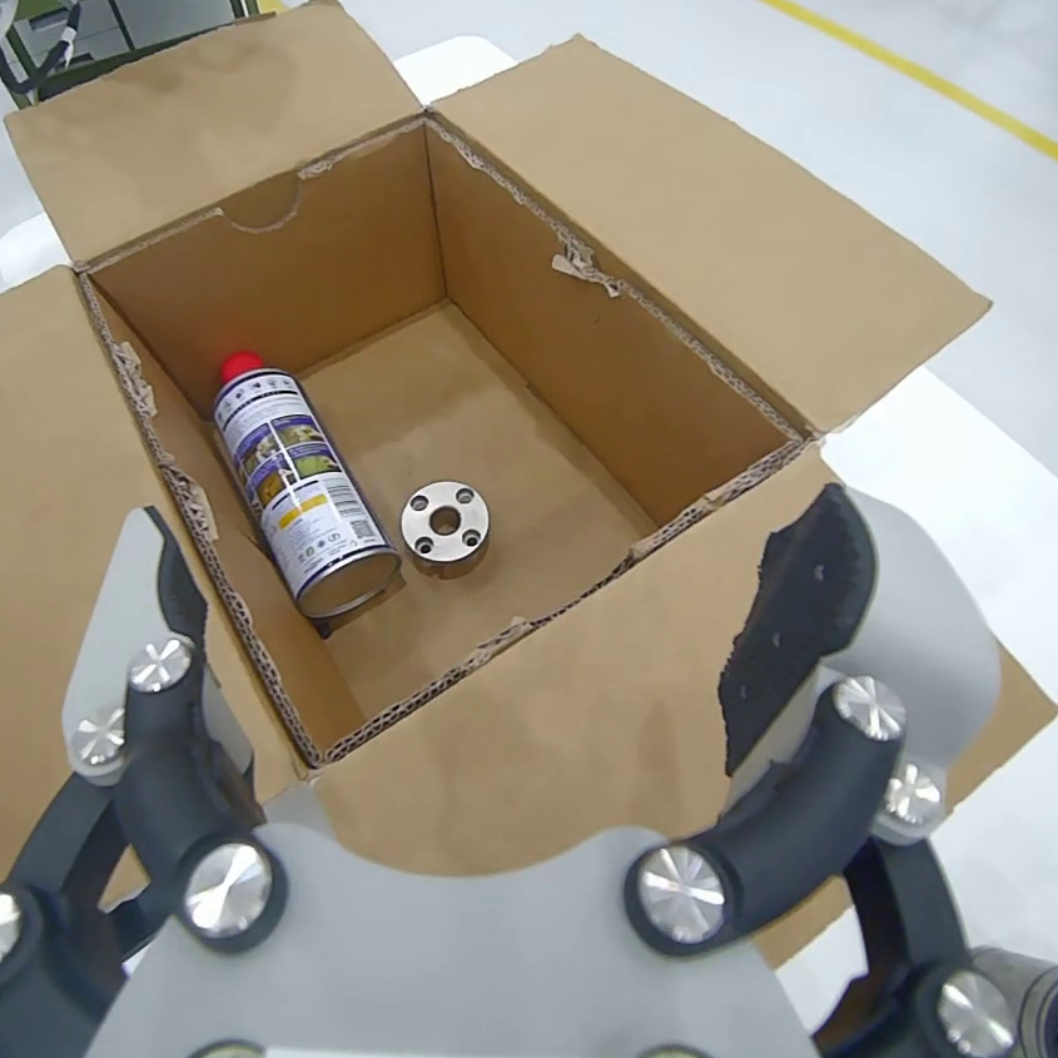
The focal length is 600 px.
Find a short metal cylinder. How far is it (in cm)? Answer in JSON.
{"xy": [443, 518], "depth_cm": 39.1}
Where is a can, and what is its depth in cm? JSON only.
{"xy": [332, 551], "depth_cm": 32.8}
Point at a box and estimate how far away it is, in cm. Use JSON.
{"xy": [555, 289], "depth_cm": 34.9}
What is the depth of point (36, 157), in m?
0.333
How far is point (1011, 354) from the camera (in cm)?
125.2
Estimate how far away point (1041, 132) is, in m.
1.638
